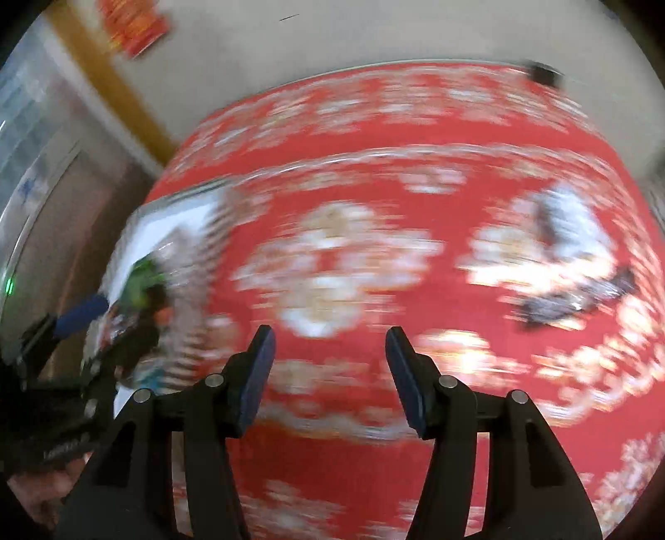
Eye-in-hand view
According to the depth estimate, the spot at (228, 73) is 0.438 metres from the camera.
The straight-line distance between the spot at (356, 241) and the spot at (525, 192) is 0.180 metres.
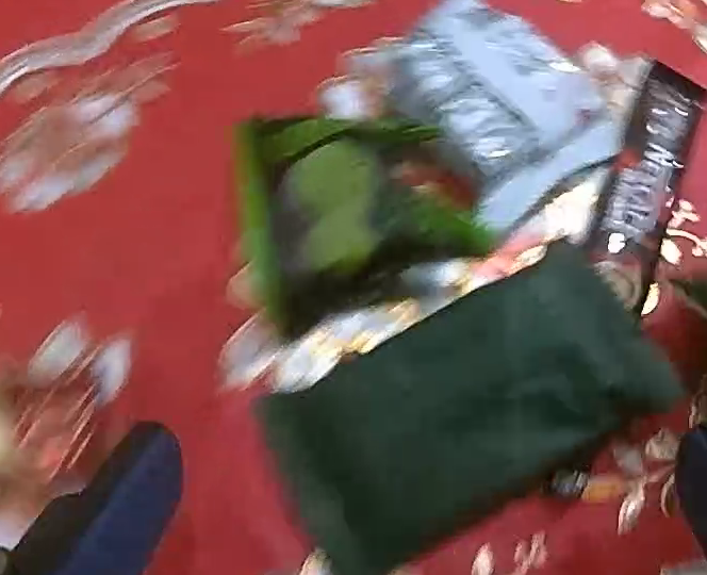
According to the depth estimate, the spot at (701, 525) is 0.095 metres from the camera.
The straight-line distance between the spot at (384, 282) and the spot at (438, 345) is 0.028 metres.
